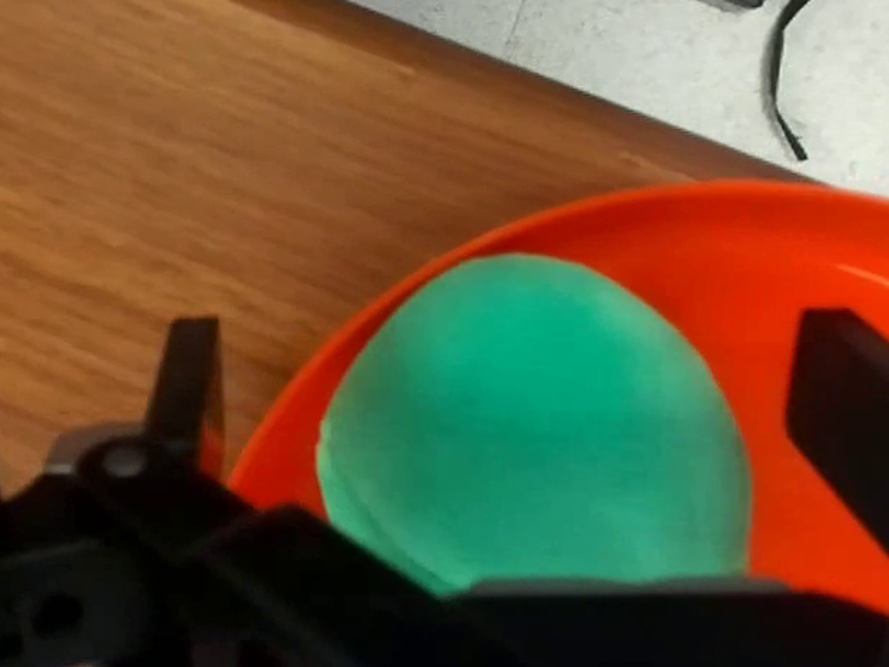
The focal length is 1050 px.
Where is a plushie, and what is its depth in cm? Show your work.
Location: (537, 424)
Opposite edges: (319, 430), (731, 412)
Size in pixels = √((731 - 319)² + (430 - 412)²) = 412 px
True size ≈ 6.4 cm
Distance = focal length · true size / size in pixels = 1050 · 6.4 / 412 = 16.3 cm
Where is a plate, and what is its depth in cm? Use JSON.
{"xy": [838, 241], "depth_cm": 18.7}
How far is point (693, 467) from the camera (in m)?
0.15
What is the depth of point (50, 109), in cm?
20.9
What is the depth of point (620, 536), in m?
0.14
